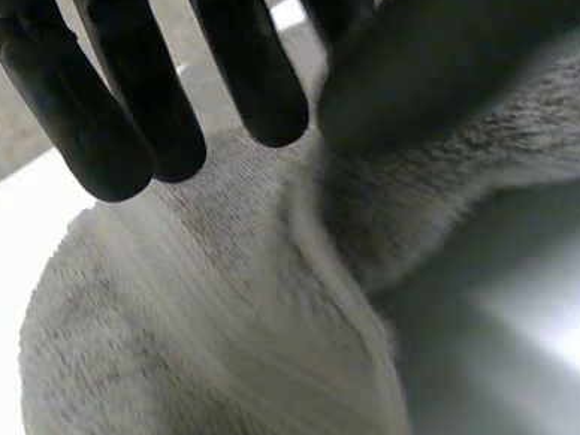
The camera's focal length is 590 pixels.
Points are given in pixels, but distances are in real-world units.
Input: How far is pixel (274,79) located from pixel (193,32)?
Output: 0.571 m
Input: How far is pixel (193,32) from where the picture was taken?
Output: 0.674 m
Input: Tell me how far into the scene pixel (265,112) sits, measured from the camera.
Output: 0.145 m
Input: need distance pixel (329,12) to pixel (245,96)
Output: 0.031 m
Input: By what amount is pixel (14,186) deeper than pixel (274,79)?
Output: 0.446 m
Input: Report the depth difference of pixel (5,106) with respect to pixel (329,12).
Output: 0.471 m
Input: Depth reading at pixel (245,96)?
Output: 0.145 m
